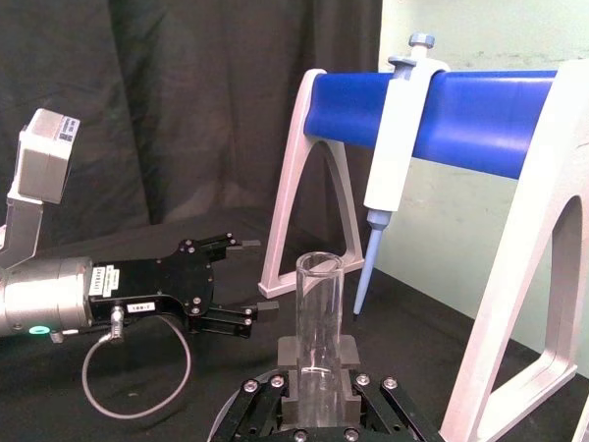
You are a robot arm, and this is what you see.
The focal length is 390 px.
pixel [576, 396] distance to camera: 34.7 cm
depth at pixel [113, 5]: 59.4 cm
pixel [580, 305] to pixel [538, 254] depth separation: 7.0 cm
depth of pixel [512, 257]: 24.5 cm
